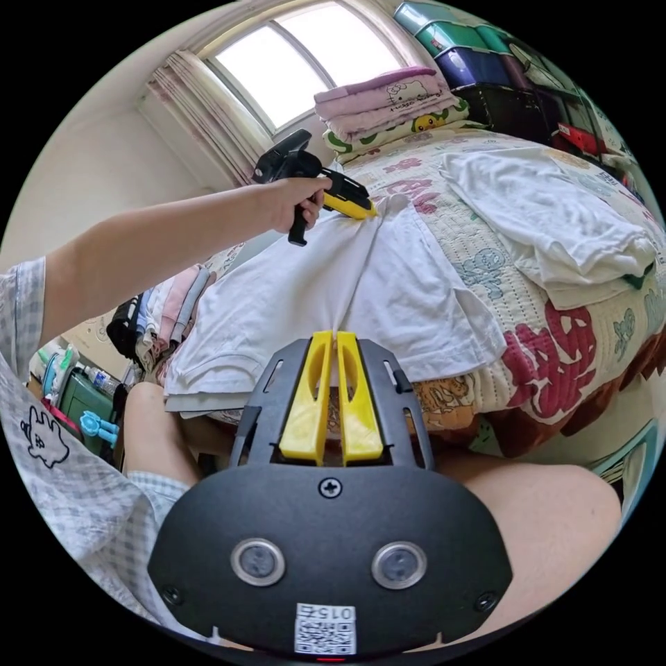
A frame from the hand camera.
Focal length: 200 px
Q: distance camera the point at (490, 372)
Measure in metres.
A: 0.137 m.
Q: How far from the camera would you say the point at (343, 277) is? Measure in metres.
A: 0.244 m.
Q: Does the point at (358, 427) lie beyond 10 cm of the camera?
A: No.
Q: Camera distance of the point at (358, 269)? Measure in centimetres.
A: 24.3 cm.
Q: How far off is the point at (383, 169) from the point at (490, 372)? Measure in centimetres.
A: 70.7 cm.
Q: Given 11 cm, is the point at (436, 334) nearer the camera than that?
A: No.
